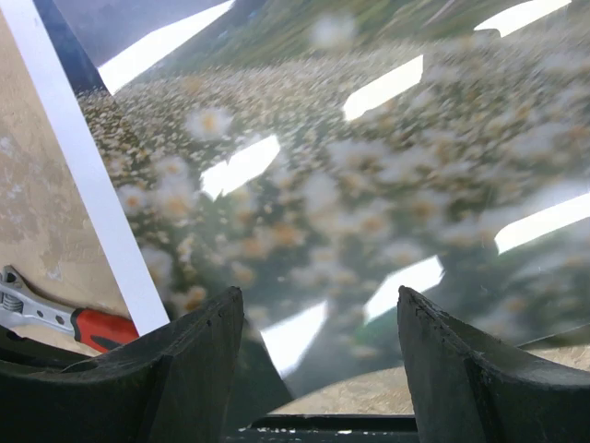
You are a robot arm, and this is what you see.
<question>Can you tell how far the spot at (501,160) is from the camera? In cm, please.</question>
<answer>Roughly 17 cm from the viewpoint.</answer>
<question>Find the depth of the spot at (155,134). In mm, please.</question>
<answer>I'd estimate 222 mm.</answer>
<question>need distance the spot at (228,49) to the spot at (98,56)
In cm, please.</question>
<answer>Somewhere around 8 cm.</answer>
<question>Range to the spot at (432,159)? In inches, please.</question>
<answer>7 in or so.</answer>
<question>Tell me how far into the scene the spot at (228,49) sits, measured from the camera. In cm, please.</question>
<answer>That's 20 cm.</answer>
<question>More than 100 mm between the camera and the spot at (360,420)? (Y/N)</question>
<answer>Y</answer>
